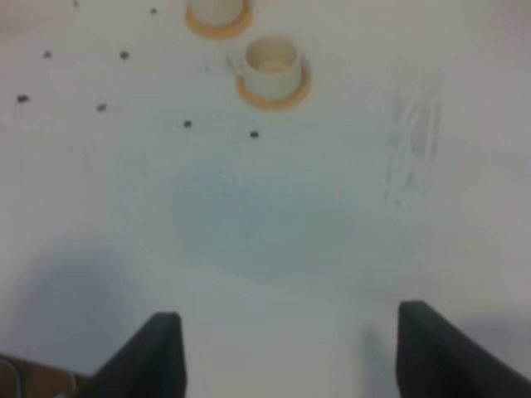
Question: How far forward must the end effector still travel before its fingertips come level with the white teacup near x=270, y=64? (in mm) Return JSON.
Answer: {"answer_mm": 406}

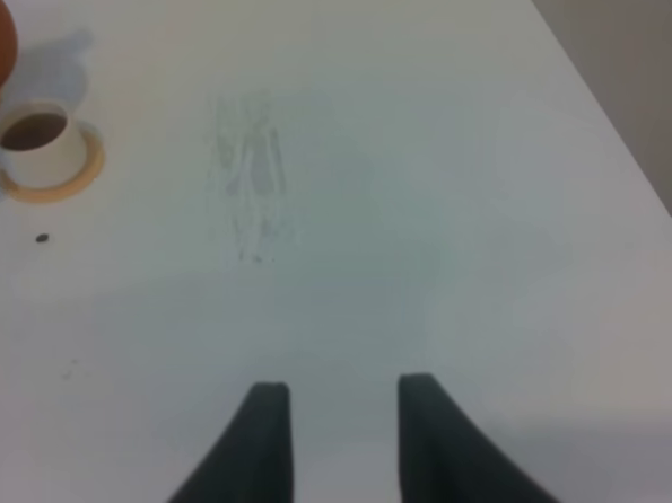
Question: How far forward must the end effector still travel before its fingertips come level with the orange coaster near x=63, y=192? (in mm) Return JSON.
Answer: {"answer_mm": 349}

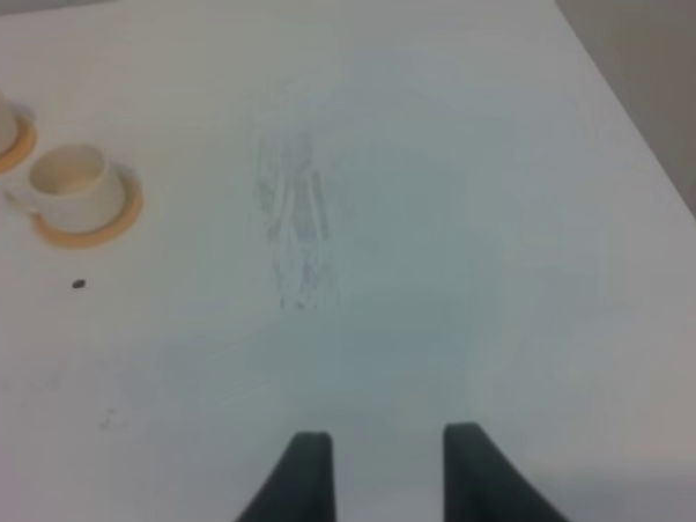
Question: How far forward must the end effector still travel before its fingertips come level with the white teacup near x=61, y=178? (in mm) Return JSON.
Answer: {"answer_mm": 370}

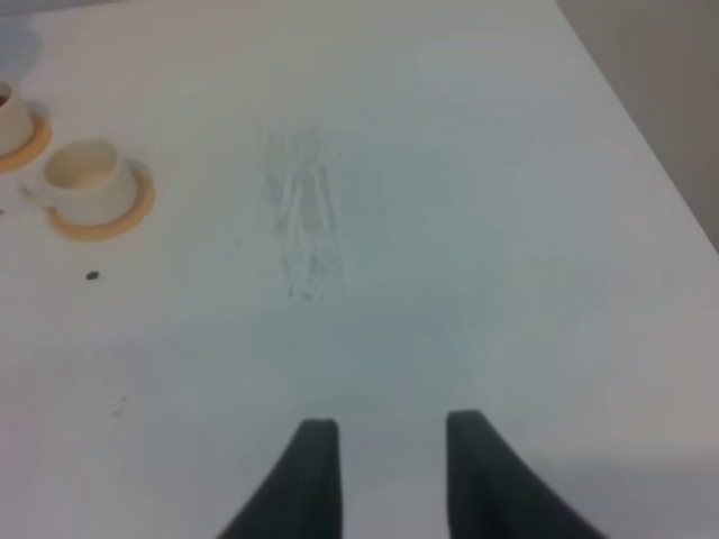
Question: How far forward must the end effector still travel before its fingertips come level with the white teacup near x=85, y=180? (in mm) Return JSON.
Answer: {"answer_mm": 374}

